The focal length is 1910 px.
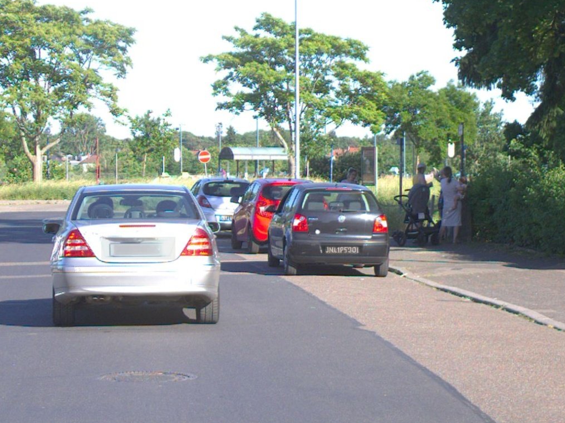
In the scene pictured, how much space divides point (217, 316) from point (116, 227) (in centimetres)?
152

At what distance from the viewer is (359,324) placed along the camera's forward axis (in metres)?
19.7

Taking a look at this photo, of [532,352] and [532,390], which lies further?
[532,352]

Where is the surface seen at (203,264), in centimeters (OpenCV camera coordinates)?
(-75, 50, 1808)

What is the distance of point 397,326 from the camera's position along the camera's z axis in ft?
64.3

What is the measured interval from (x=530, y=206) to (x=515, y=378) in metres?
21.8

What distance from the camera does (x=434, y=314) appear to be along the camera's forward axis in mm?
21508

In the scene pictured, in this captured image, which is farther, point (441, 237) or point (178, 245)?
point (441, 237)

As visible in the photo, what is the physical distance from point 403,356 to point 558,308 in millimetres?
6632

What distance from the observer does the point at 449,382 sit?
14.2 m

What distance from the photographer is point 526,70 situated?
121 ft

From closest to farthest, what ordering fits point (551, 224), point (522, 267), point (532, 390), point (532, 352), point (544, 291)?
point (532, 390)
point (532, 352)
point (544, 291)
point (522, 267)
point (551, 224)

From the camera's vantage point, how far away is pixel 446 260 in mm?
33147

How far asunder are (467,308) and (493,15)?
13776 mm

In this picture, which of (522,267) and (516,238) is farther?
(516,238)

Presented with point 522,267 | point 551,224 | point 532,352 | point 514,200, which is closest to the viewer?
point 532,352

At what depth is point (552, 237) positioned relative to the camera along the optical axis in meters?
35.0

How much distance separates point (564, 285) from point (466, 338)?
883 centimetres

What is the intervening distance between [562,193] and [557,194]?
148mm

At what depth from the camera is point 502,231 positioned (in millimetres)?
39223

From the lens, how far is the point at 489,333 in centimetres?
1895

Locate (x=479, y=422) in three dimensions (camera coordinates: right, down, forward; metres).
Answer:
(1.22, 1.31, 11.93)

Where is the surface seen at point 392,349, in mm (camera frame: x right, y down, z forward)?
(967, 1217, 16930)
